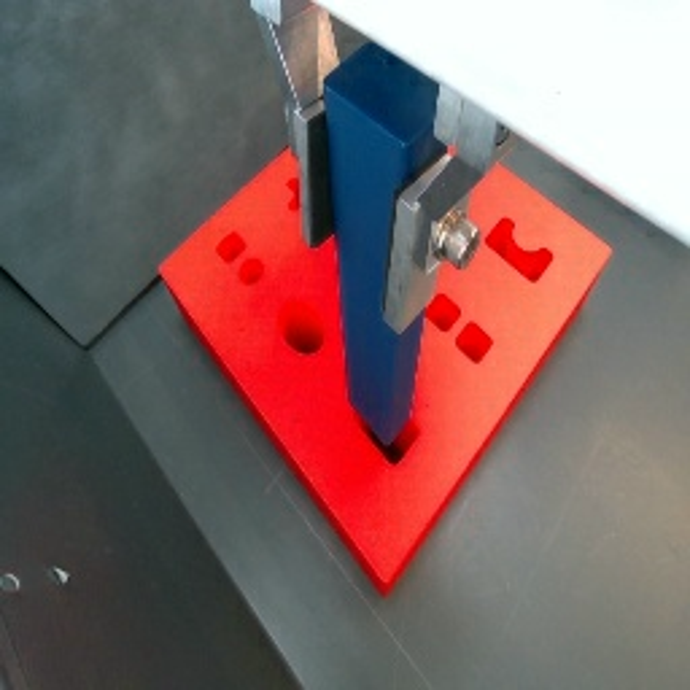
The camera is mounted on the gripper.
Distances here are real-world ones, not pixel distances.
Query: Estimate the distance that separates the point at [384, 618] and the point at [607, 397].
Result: 196 mm.
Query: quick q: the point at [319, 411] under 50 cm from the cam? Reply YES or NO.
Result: YES.
